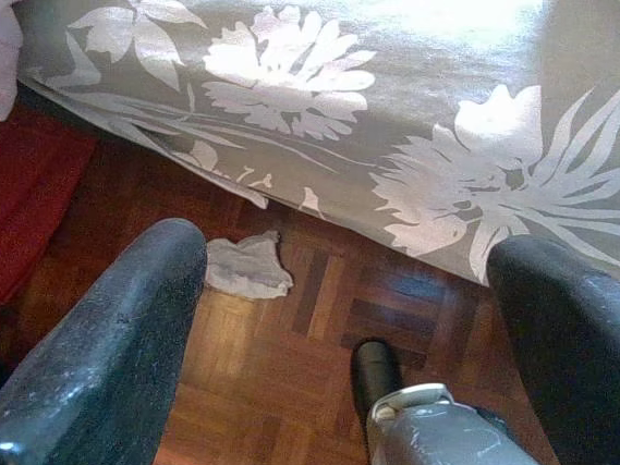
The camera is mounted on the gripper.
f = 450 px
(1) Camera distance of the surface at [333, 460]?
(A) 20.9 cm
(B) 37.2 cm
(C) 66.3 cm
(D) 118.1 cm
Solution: (C) 66.3 cm
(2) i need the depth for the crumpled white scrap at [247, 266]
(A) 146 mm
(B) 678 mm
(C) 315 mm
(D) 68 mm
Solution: (B) 678 mm
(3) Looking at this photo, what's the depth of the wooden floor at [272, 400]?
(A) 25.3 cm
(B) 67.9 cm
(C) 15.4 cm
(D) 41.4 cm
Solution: (B) 67.9 cm
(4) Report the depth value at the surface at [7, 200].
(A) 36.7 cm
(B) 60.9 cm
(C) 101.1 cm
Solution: (B) 60.9 cm
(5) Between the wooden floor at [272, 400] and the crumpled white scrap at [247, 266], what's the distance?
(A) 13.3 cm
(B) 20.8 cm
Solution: (B) 20.8 cm
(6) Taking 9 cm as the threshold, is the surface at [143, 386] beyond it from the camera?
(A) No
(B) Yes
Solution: (A) No
